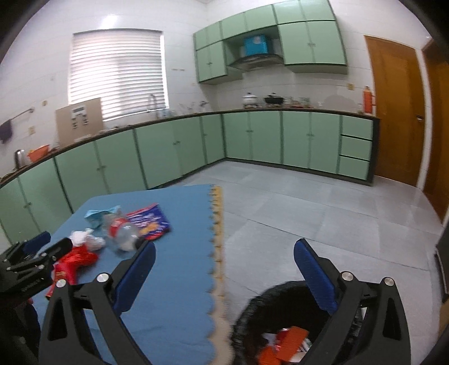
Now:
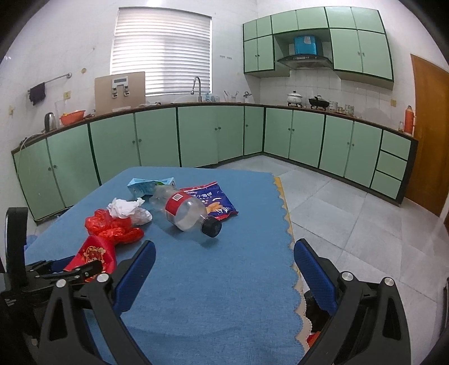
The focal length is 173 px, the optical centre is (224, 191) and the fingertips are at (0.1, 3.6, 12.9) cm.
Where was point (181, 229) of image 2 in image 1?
[125, 250]
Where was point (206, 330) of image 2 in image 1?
[139, 328]
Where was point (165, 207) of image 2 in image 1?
[109, 233]
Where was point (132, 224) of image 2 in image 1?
[88, 250]
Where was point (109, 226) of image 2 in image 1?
[70, 254]
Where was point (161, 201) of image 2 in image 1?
[107, 228]
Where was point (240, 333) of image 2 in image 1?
[165, 331]
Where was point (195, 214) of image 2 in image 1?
[129, 237]
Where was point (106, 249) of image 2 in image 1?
[69, 271]
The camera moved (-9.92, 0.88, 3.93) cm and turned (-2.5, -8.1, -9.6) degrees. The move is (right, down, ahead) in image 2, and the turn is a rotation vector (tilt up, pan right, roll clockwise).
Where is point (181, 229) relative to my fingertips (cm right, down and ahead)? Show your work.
Same point in image 1: (125, 250)
Lens distortion: too large to triangulate
Depth ≈ 27.1 cm
Right of the camera ≈ -7.0 cm
Down from the camera ≈ 6.2 cm
From the fingertips = (right, down, depth) - fingertips = (-7.0, 6.2, 27.1) - (0.1, 3.6, 12.9) = (-7.1, 2.6, 14.2) cm
Between the fingers? no
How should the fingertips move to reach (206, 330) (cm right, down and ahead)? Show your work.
Same point in image 1: (139, 328)
Lens distortion: too large to triangulate
Depth ≈ 13.6 cm
Right of the camera ≈ -1.9 cm
Down from the camera ≈ 14.5 cm
From the fingertips = (right, down, depth) - fingertips = (-1.9, 14.5, 13.6) - (0.1, 3.6, 12.9) = (-2.0, 10.9, 0.7) cm
Between the fingers? no
